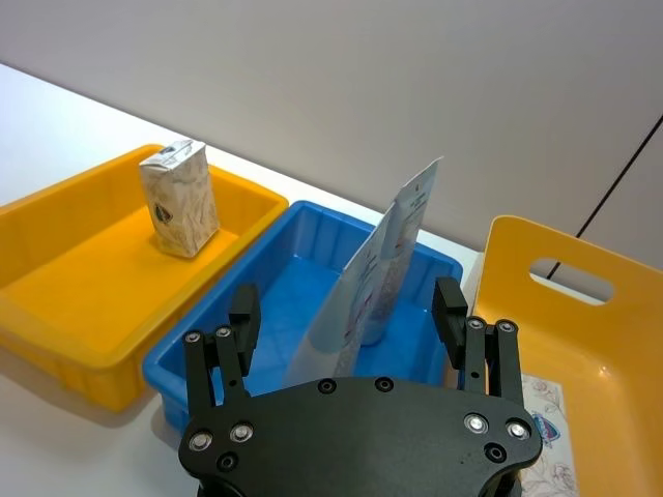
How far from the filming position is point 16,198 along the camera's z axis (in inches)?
17.78

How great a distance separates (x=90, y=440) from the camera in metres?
0.273

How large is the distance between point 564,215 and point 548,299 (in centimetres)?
13.7

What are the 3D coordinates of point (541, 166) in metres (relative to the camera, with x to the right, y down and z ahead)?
(0.245, -0.096, 0.478)

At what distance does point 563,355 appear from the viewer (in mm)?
424

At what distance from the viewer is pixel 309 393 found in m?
0.118

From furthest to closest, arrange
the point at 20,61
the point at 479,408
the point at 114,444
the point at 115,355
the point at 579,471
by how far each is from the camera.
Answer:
1. the point at 20,61
2. the point at 579,471
3. the point at 114,444
4. the point at 115,355
5. the point at 479,408

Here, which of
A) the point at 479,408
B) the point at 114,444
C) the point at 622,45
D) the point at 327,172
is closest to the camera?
the point at 479,408

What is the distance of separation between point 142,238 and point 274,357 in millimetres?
191

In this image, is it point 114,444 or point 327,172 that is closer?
point 114,444

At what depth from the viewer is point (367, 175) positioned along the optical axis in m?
0.563

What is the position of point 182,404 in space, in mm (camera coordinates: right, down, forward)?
(-86, 90, 232)

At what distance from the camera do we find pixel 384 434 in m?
0.105

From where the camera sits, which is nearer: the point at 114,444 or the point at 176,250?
the point at 114,444

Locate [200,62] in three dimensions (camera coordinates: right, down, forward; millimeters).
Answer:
(-183, -255, 558)

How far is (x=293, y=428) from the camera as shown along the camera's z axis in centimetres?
10.8

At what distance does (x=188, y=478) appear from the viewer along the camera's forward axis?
0.268 m

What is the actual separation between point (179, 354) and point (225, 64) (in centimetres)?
42.8

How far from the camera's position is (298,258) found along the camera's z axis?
446 mm

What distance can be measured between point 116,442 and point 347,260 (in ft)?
0.838

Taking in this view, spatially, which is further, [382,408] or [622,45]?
[622,45]

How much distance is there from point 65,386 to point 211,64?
0.439 m

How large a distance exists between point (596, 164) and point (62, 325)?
1.819ft
